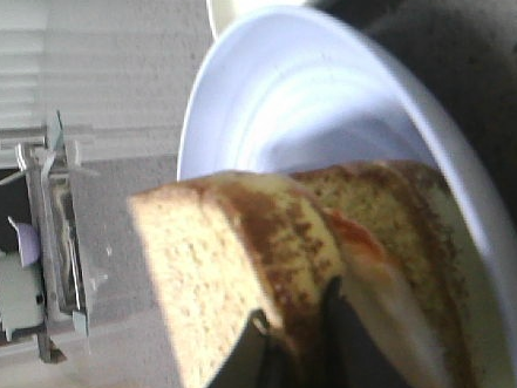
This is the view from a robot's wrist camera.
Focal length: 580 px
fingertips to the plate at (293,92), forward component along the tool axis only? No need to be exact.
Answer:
Around 4 in to go.
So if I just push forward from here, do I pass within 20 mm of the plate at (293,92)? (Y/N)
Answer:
N
